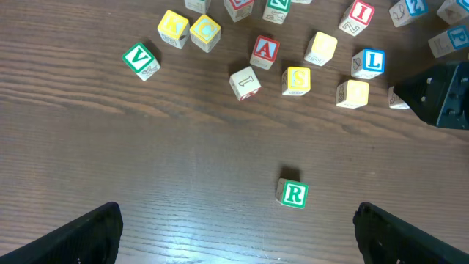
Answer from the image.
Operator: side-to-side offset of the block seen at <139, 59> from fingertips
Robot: 0.119 metres left
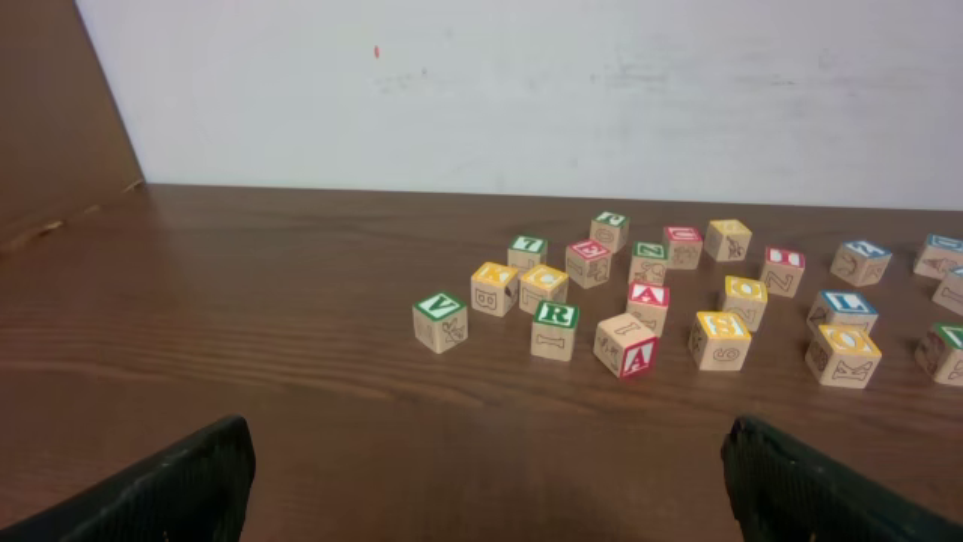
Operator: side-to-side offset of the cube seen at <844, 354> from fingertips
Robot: 0.237 metres right
